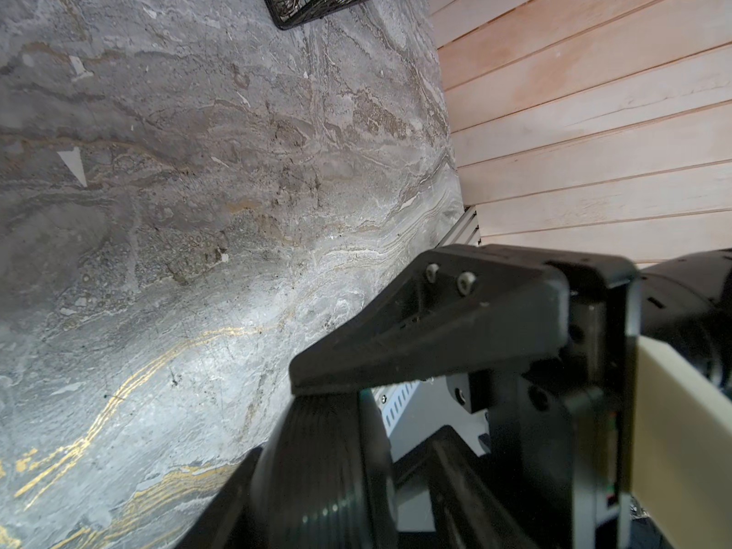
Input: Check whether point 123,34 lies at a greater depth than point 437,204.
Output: no
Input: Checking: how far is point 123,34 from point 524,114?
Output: 55.6 cm
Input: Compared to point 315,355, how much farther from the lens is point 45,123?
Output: 5.1 cm
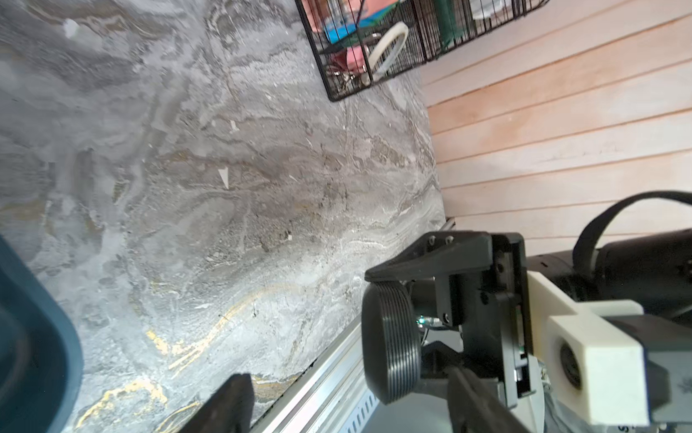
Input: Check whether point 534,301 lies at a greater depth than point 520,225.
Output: no
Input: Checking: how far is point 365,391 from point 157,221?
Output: 34.2 cm
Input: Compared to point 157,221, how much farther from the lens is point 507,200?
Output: 43.5 cm
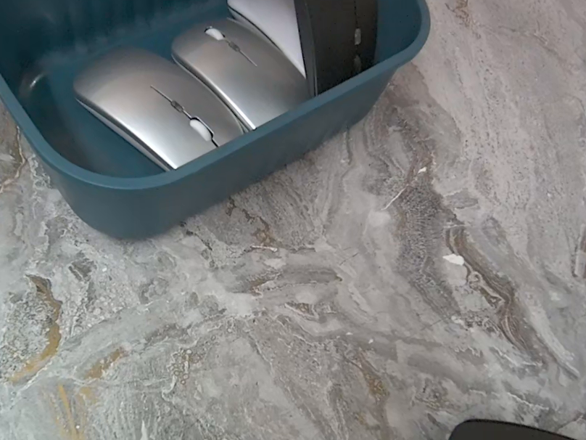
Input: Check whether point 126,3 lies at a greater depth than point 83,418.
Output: yes
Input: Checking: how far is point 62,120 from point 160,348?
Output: 14.9 cm
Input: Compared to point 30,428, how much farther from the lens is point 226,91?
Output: 10.4 cm
